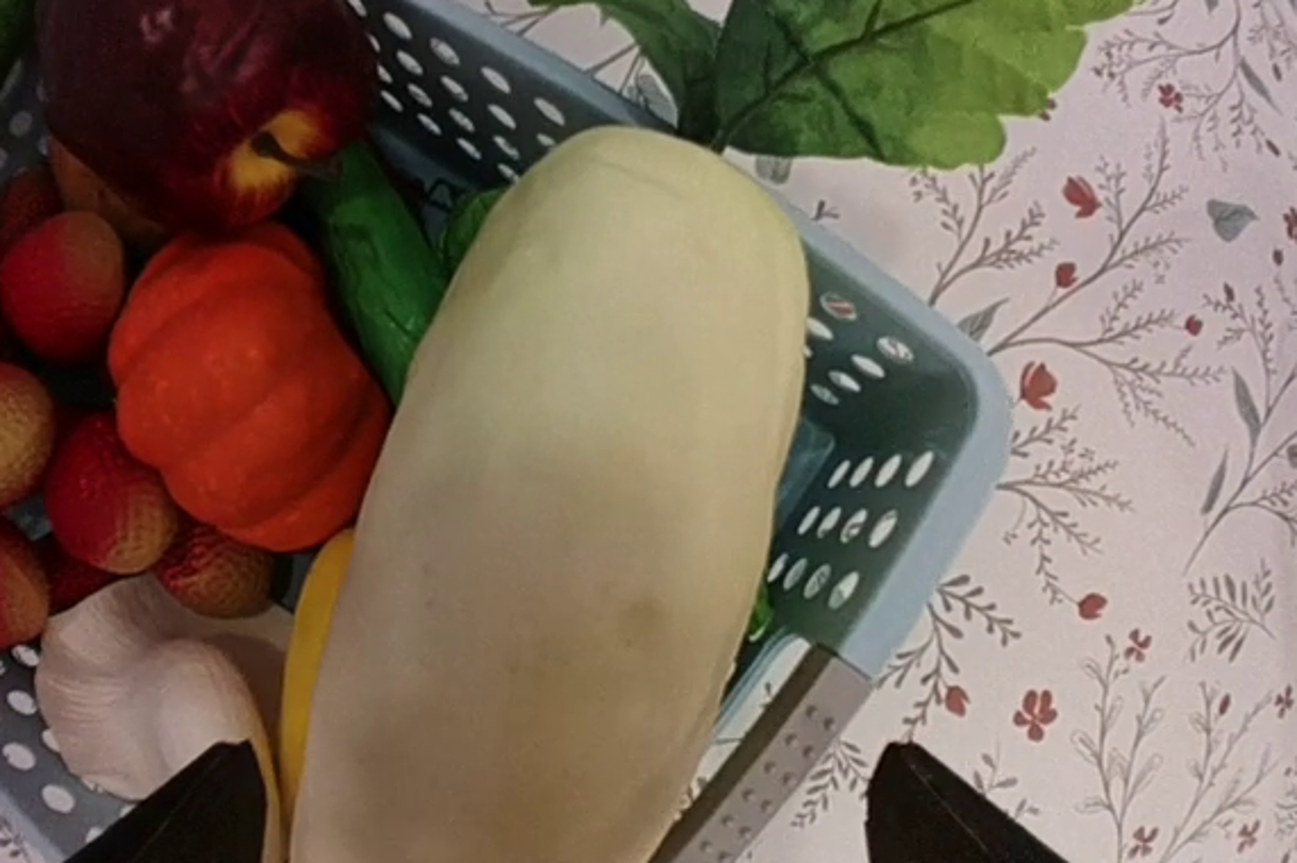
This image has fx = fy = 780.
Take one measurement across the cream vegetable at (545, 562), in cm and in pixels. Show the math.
Physical span ≈ 6.0 cm
Edges: (361, 514), (745, 615)
Span in the image = sqrt((745 - 361)^2 + (615 - 514)^2) = 397 px
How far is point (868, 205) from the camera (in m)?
0.228
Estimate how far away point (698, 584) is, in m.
0.106
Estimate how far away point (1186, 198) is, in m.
0.224
